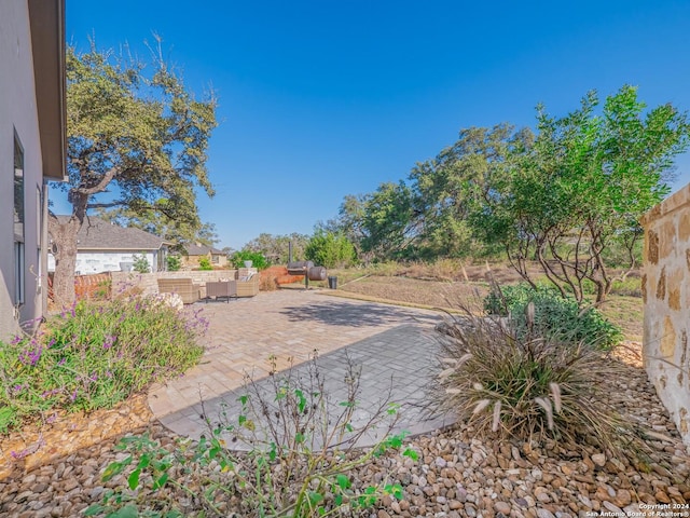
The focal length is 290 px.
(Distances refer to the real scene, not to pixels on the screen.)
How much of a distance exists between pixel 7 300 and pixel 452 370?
488cm

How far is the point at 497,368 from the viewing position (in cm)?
226

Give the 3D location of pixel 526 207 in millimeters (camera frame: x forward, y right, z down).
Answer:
(4387, 2737, -772)

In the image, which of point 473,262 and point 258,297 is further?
point 473,262

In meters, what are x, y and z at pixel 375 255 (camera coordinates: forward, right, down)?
(25.73, 2.72, -0.33)

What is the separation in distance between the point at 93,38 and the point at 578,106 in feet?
46.1

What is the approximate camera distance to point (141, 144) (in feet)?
32.3

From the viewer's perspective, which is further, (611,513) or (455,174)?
(455,174)

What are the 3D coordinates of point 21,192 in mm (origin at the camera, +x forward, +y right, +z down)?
(4418, -4916, -1006)

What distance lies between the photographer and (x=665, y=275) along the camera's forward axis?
8.66ft

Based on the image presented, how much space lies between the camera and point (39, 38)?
15.8 feet

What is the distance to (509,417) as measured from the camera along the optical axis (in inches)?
85.4

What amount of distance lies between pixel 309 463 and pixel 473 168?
21.8m

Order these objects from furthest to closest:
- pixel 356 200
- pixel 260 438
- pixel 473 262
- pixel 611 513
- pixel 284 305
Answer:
pixel 356 200, pixel 473 262, pixel 284 305, pixel 260 438, pixel 611 513

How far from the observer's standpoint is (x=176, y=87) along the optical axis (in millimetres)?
11172

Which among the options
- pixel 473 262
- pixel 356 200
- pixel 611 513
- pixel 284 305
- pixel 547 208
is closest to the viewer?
pixel 611 513

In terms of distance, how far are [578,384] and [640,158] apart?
3.59 m

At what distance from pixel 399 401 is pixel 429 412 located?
0.38 metres

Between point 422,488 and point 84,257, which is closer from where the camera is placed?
point 422,488

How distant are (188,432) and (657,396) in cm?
415

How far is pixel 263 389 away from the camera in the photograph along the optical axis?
324 centimetres

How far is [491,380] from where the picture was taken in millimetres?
2260

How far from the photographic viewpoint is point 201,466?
175 centimetres
